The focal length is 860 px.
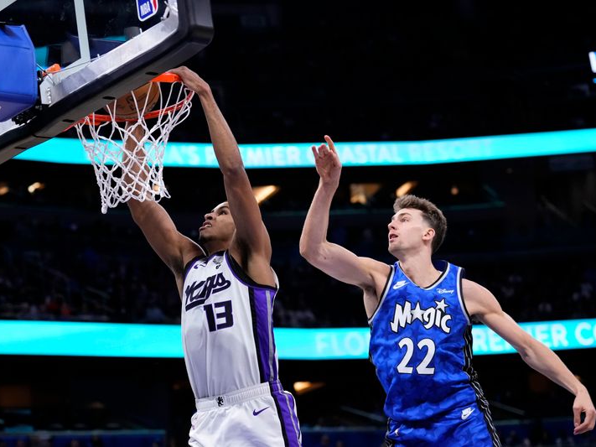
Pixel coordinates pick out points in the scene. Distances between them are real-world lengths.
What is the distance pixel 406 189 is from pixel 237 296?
21.9m

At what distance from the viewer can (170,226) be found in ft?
15.9

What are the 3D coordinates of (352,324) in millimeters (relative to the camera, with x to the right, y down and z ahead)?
(1252, 2312, 19754)

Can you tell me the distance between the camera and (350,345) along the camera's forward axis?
18.9m

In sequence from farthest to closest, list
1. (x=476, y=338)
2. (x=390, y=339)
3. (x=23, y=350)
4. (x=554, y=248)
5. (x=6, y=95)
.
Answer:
(x=554, y=248) → (x=476, y=338) → (x=23, y=350) → (x=390, y=339) → (x=6, y=95)

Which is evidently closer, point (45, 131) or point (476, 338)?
point (45, 131)

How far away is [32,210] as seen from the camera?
2086 centimetres

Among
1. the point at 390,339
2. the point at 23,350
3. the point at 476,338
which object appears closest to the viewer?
the point at 390,339

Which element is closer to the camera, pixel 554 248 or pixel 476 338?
pixel 476 338

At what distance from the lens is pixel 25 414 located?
1744 centimetres

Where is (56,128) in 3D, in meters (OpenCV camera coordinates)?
(-1.09, -0.43, 3.87)

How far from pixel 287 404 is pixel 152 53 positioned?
1.83 m

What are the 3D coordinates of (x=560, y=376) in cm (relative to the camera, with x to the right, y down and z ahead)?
(133, 78, 439)

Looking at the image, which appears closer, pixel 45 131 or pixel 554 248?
pixel 45 131

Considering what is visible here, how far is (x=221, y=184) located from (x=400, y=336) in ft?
64.3

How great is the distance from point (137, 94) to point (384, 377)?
1950 millimetres

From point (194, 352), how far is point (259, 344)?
1.06 feet

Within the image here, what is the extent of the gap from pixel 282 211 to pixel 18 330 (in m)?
9.41

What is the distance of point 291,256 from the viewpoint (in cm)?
2328

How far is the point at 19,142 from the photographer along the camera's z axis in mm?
4001

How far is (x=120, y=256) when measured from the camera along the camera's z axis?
21159 mm

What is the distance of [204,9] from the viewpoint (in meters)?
3.30

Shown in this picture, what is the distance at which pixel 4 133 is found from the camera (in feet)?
13.3
